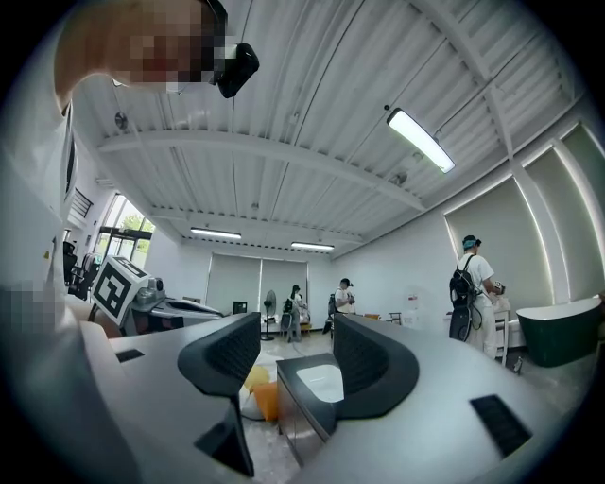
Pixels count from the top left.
Q1. What's the z-distance of the surface at x=291, y=180 from the camera in feet?
A1. Roughly 6.6 feet.

Q2. how much further back is the surface at x=350, y=253 compared to the surface at x=410, y=241
Report lengths in feet.
A2. Roughly 6.4 feet.

Q3. Straight-line distance, the surface at x=291, y=180 to the surface at x=304, y=212 in feet?
A3. Roughly 2.9 feet.

Q4. Could you estimate how far the surface at x=429, y=211 is from the camera in feet?
A4. Roughly 7.7 feet.

Q5. how far apart the surface at x=378, y=309 and the surface at x=410, y=241
Report lengths in feet.
A5. Roughly 6.0 feet.

Q6. What is the depth value of the surface at x=273, y=173 in feet?
A6. Roughly 6.2 feet.

Q7. Checking: how far is the surface at x=378, y=309 from my camera right now in feet?
A7. Roughly 10.4 feet.

